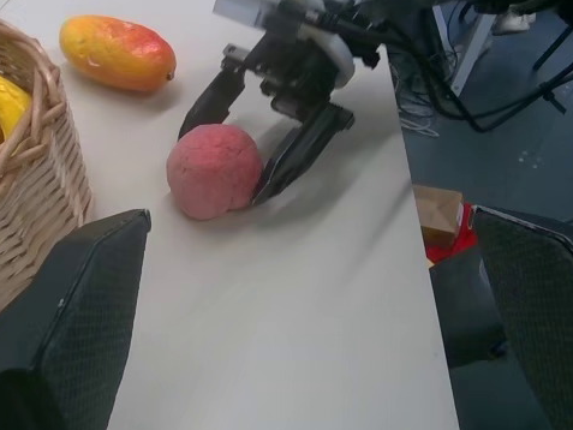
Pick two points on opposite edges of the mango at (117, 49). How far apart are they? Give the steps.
Real size ≈ 5.2 cm
Edges: (108, 84), (125, 22)
Apparent size = √((125 - 108)² + (84 - 22)²) = 64 px
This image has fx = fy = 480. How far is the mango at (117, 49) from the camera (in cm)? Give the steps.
Distance = focal length · real size / apparent size = 480 · 5.2 / 64 = 39.0 cm
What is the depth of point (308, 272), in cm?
27.7
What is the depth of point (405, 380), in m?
0.24
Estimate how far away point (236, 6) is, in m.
0.26
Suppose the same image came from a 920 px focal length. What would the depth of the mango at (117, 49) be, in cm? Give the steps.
Distance = focal length · real size / apparent size = 920 · 5.2 / 64 = 74.8 cm
